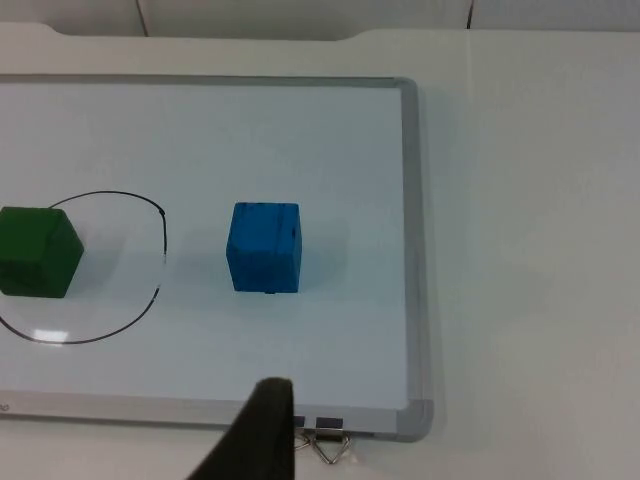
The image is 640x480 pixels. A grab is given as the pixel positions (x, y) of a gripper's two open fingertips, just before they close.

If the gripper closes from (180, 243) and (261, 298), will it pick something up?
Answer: No

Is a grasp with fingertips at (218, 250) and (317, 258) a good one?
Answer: Yes

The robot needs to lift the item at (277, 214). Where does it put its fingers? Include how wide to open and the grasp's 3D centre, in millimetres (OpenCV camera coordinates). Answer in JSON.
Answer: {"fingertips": [[221, 251], [313, 253]], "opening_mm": 71, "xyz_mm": [-39, -4, 466]}

